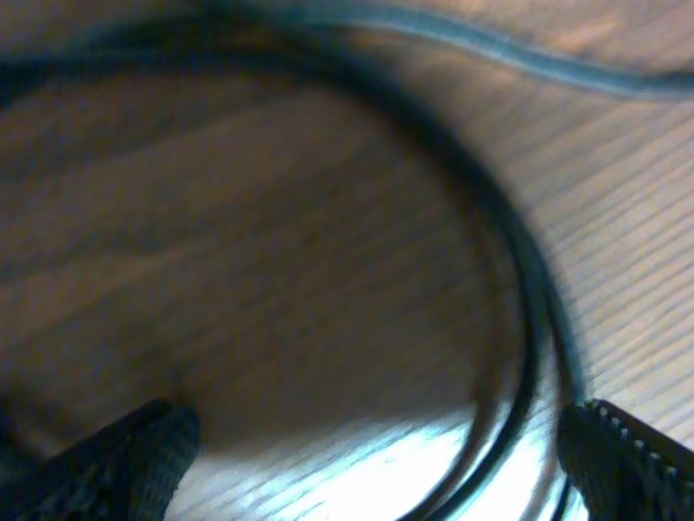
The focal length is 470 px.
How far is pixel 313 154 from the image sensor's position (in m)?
0.097

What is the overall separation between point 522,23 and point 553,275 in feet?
0.182

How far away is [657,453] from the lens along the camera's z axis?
0.224ft

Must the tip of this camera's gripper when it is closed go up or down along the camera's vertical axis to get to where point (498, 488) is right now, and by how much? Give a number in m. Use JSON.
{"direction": "down", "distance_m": 0.020}

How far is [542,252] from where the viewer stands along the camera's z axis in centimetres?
10.4

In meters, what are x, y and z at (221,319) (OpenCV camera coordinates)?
(-0.026, 0.012, 0.099)

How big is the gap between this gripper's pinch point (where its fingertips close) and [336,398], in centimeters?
1.2

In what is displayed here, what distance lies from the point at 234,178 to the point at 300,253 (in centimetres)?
2.0

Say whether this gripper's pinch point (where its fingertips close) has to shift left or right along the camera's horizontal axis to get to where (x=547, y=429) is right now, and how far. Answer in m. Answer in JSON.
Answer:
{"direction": "right", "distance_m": 0.042}

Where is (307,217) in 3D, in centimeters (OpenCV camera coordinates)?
(-0.8, -0.9, 9.8)

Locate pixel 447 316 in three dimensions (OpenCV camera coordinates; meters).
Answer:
(0.022, 0.012, 0.103)

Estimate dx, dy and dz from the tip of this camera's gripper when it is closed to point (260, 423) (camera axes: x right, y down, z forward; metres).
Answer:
(-0.024, 0.001, 0.007)

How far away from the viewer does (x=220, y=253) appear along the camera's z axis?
3.84 inches

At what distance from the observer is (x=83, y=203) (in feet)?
0.309

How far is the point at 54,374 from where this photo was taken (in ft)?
0.319

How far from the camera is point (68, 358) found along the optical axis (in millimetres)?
97

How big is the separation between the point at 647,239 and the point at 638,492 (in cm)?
5.8

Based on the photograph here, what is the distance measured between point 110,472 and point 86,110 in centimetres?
6.5

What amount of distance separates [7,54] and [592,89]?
117mm

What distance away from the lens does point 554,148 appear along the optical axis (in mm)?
101

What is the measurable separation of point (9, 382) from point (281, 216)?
6.3 centimetres

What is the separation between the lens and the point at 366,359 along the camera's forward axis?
4.04 inches
